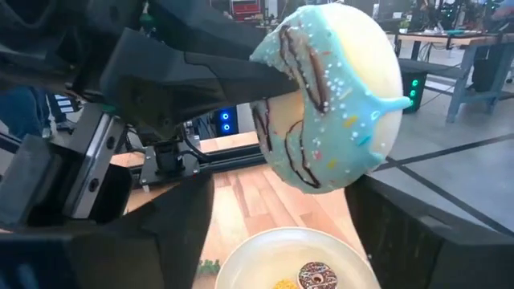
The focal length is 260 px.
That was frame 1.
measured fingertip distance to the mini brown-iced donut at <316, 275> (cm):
27.3
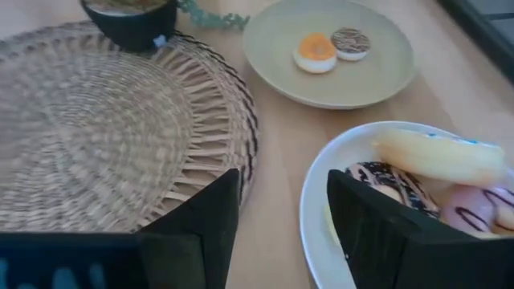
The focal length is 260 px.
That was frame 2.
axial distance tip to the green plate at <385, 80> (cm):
20.0
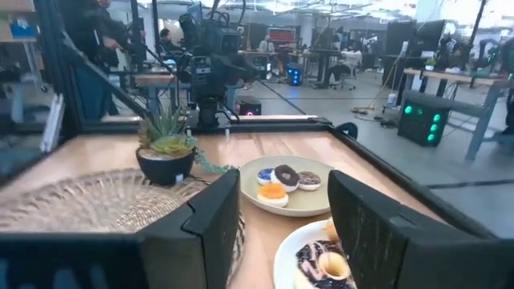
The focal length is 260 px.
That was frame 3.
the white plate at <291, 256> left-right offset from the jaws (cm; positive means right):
3.0
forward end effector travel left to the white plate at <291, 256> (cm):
14.2
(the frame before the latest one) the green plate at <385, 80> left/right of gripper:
right
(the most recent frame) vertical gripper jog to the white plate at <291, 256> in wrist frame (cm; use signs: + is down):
17.4
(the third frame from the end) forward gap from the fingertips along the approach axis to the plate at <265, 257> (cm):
19.4
